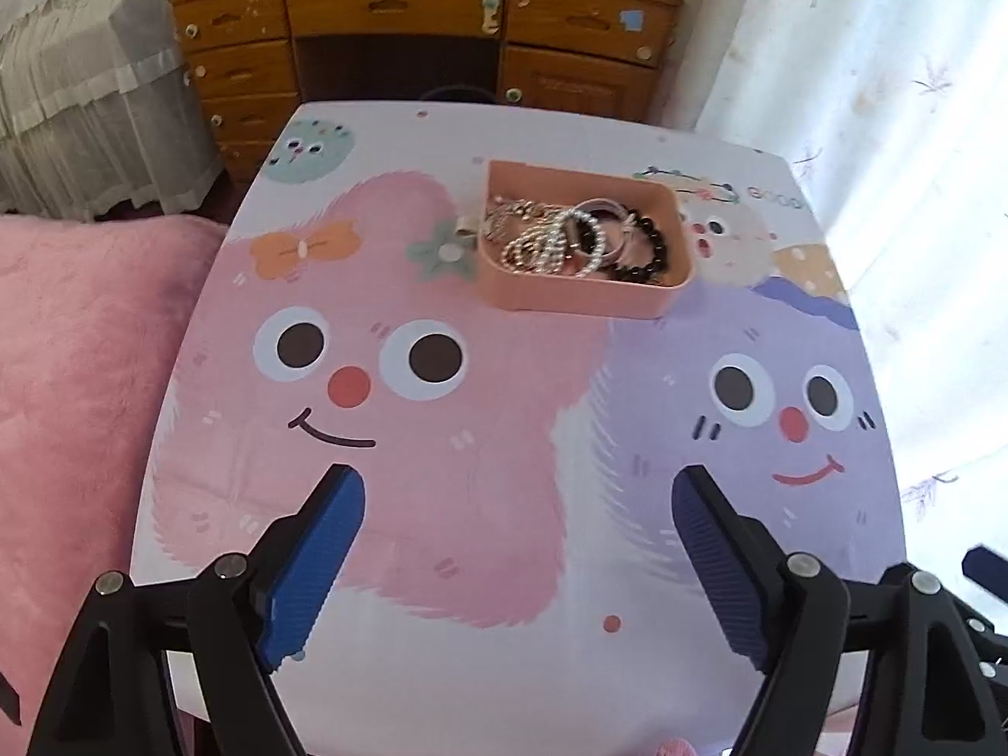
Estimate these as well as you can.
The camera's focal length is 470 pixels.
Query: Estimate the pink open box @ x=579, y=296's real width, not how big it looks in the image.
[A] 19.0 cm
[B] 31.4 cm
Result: A
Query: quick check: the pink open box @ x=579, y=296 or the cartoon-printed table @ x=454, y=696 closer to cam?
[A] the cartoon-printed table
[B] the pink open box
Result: A
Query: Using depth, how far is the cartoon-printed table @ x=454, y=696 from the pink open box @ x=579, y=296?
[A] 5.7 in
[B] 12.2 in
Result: B
